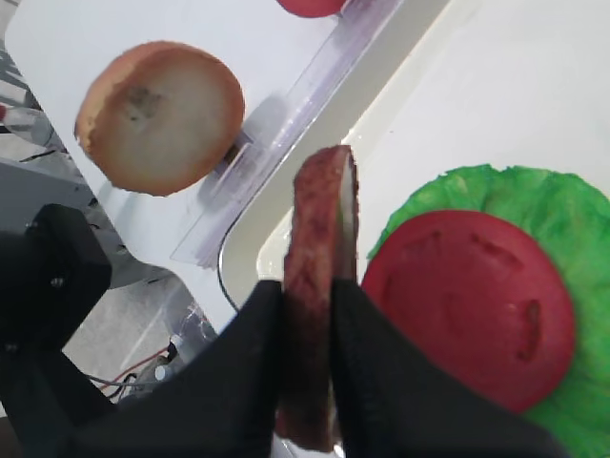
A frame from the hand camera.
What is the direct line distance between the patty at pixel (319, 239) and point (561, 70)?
Approximately 17.3 centimeters.

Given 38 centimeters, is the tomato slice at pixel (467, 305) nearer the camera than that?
Yes.

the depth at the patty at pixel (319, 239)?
Approximately 11.0 centimeters.

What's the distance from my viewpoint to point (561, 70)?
Approximately 21.7 centimeters.

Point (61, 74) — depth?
Approximately 45.5 centimeters.

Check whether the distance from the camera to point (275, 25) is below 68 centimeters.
Yes.

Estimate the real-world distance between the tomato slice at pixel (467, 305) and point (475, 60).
Approximately 12.9 centimeters.

